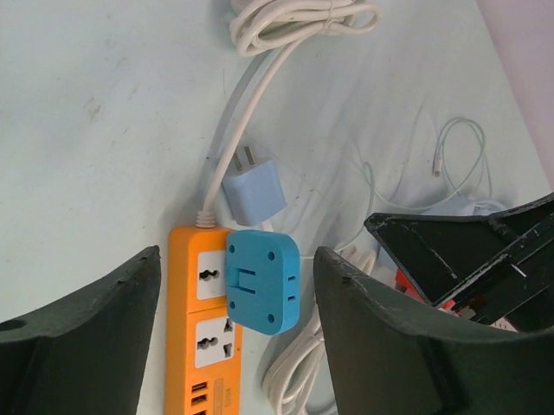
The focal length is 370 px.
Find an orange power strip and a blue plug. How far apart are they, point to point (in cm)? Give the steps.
Orange power strip: at (203, 333), depth ≈ 26.4 cm
Blue plug: at (261, 255), depth ≈ 23.9 cm
Gap in the image plane ≈ 7.1 cm
Depth gap = 26.4 - 23.9 = 2.5 cm
Total distance = √(gap in the image plane² + depth gap²) = √(7.1² + 2.5²) = 7.5 cm
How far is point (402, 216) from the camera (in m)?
0.261
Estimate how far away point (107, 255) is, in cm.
25.1
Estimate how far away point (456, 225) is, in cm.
24.1
